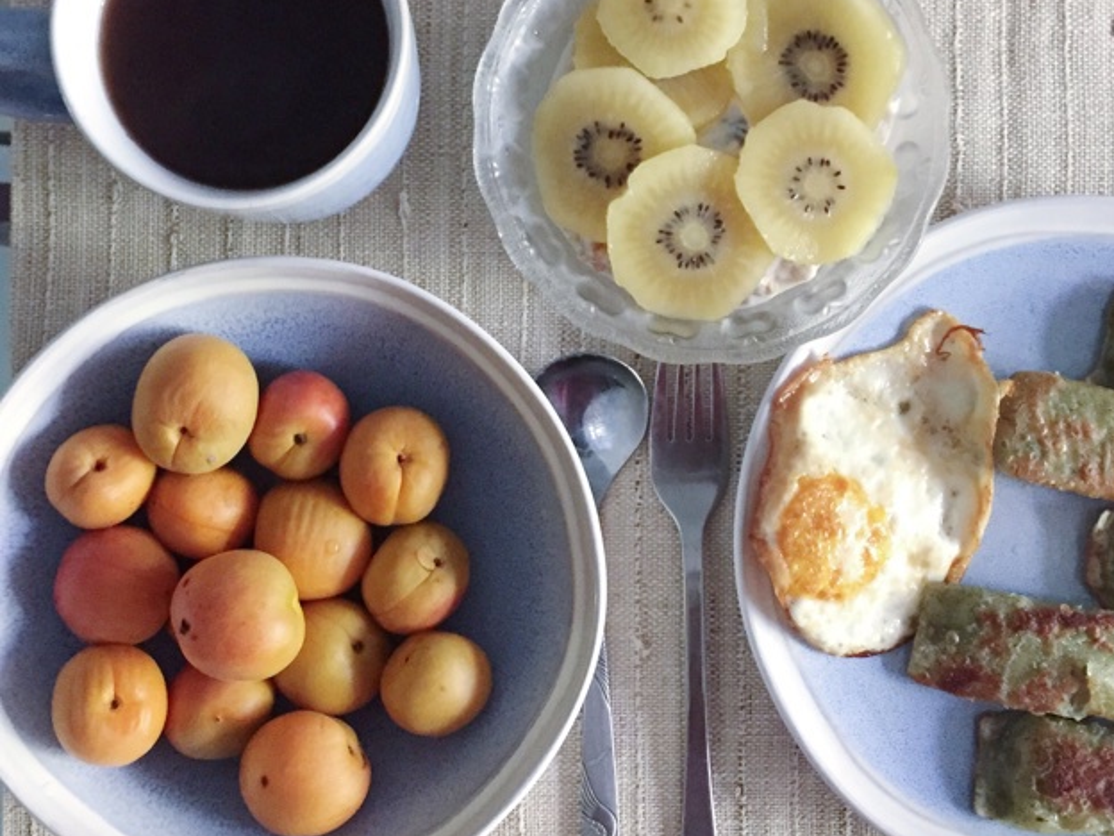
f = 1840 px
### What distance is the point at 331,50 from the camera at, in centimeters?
54.9

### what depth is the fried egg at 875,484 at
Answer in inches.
24.0

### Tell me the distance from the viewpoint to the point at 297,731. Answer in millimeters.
552

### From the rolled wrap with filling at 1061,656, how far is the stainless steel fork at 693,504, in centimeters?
13.0

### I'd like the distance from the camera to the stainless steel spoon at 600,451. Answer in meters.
0.608

